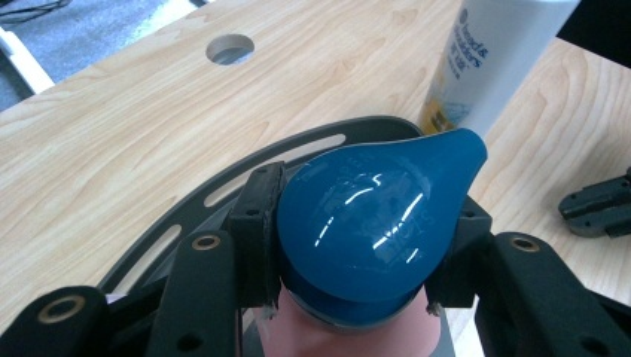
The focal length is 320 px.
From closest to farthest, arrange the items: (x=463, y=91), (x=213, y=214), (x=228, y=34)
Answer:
1. (x=463, y=91)
2. (x=213, y=214)
3. (x=228, y=34)

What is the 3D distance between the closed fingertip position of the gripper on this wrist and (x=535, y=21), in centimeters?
11.0

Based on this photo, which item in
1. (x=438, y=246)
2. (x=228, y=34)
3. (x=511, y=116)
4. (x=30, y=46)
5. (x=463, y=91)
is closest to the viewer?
(x=438, y=246)

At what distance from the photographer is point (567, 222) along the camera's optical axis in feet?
0.737

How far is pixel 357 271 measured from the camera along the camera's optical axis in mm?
73

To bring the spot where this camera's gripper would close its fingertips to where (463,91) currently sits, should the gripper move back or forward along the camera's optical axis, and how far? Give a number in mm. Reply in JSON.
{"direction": "forward", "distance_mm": 60}

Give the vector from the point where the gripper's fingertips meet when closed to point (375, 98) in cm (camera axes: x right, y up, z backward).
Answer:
(4.6, 8.1, -18.3)

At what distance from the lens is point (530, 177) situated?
0.254 meters

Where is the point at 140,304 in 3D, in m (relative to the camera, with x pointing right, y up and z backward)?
(-0.036, -0.026, -0.067)

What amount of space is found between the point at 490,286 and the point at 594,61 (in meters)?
0.376

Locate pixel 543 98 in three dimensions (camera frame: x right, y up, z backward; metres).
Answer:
(0.212, 0.074, -0.297)

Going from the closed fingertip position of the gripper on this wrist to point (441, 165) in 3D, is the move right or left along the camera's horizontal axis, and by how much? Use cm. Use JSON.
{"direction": "right", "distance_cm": 2.3}

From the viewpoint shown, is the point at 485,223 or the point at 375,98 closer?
the point at 485,223

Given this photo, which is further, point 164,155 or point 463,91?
point 164,155

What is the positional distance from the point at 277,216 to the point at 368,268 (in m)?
0.026

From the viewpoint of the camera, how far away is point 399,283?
74 mm

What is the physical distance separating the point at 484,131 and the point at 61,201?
30.3 centimetres

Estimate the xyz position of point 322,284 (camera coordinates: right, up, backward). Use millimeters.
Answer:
(1, -24, -74)

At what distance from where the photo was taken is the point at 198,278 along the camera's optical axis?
6.1cm

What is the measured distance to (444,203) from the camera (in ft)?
0.262

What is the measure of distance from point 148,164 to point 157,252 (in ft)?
0.276

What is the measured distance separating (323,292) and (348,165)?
0.032 m

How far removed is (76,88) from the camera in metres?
0.307

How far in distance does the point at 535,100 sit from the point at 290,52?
0.237m

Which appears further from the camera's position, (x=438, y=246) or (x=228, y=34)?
(x=228, y=34)

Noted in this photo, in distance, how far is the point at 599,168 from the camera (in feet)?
0.847

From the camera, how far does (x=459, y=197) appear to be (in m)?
0.082
